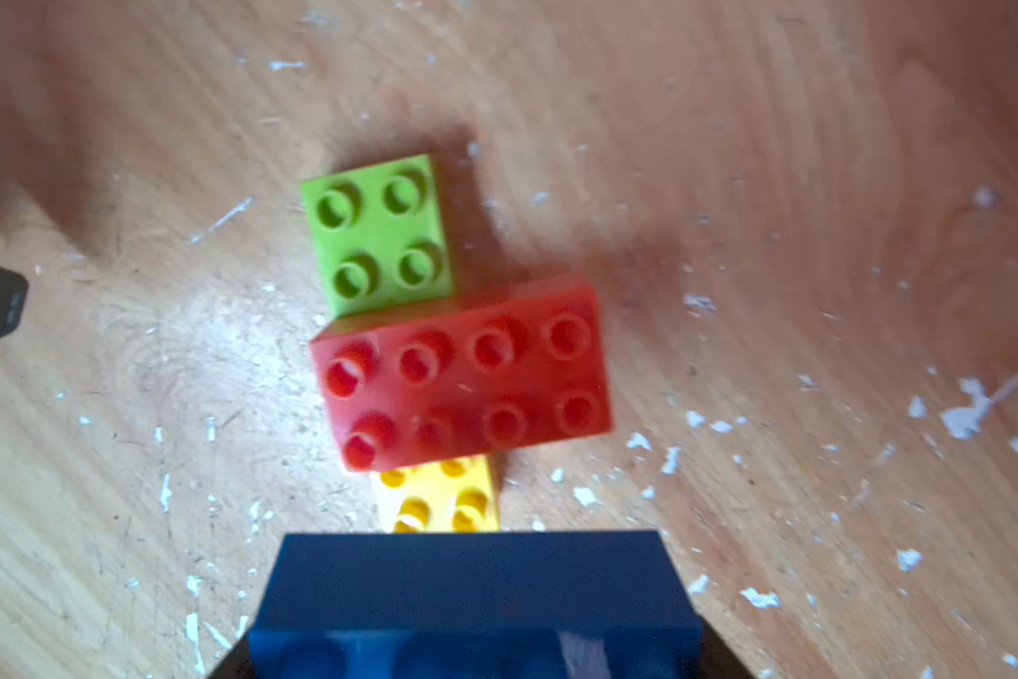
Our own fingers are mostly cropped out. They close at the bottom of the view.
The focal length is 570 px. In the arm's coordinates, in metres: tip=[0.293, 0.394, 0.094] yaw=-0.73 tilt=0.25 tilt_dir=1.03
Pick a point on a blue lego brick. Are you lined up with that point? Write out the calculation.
Blue lego brick: at (559, 635)
Spot straight below the gripper: (483, 650)
Error right in the picture ~ 0.011 m
Error up in the picture ~ 0.016 m
Picture right, in the arm's axes = (cos(yaw), sin(yaw)) = (cos(-0.73), sin(-0.73)) = (0.745, -0.667)
Picture up, in the arm's axes = (-sin(yaw), cos(yaw)) = (0.667, 0.745)
Move = error right * picture right + error up * picture up = 0.011 * (0.745, -0.667) + 0.016 * (0.667, 0.745) = (0.019, 0.005) m
Goal = tip + move = (0.293, 0.394) + (0.019, 0.005) = (0.312, 0.399) m
Length of the move = sqrt(0.019**2 + 0.005**2) = 0.01965 m
Lined up (within 0.02 m)? 0.01965 < 0.02, so yes
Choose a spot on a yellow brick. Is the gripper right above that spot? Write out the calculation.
Yellow brick: at (442, 495)
Spot straight below the gripper: (483, 650)
Error right in the picture ~ -0.014 m
Error up in the picture ~ -0.004 m
Picture right, in the arm's axes = (cos(yaw), sin(yaw)) = (cos(-0.73), sin(-0.73)) = (0.745, -0.667)
Picture up, in the arm's axes = (-sin(yaw), cos(yaw)) = (0.667, 0.745)
Move = error right * picture right + error up * picture up = -0.014 * (0.745, -0.667) + (-0.004) * (0.667, 0.745) = (-0.013, 0.006) m
Goal = tip + move = (0.293, 0.394) + (-0.013, 0.006) = (0.280, 0.400) m
Length of the move = sqrt((-0.013)**2 + 0.006**2) = 0.014 m
Lined up (within 0.02 m)? 0.014 < 0.02, so yes
